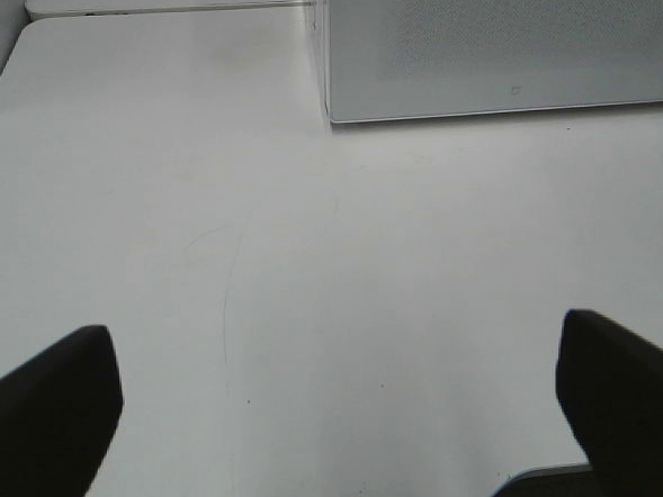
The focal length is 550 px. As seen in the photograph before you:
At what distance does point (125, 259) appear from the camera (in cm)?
45.8

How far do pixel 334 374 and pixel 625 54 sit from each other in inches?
15.39

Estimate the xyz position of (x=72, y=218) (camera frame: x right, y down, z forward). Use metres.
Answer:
(-0.224, -0.026, 0.487)

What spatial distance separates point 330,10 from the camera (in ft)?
1.450

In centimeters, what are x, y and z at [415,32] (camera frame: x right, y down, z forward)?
(7.1, -18.3, 46.5)

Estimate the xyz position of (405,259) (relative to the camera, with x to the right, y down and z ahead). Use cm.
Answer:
(6.0, 0.9, 44.9)

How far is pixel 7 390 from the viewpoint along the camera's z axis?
92 mm

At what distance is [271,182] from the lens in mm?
507

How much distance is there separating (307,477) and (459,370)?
0.124m

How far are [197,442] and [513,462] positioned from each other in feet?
0.656

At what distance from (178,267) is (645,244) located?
37.9 cm

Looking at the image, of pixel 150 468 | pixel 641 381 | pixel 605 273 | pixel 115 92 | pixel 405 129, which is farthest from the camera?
pixel 115 92

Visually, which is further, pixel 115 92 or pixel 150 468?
pixel 115 92

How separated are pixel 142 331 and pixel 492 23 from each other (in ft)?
1.234

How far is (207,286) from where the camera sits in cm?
43.9

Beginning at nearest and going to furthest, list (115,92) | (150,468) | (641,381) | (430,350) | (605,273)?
1. (641,381)
2. (150,468)
3. (430,350)
4. (605,273)
5. (115,92)

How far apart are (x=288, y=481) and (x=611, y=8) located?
1.475 ft

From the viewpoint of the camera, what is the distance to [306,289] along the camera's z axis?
43.4 centimetres

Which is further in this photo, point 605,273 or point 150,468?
point 605,273

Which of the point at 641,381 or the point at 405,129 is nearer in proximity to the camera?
the point at 641,381

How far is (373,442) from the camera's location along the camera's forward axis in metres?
0.361

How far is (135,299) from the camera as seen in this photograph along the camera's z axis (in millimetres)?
434

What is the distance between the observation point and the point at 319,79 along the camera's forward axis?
0.572 metres
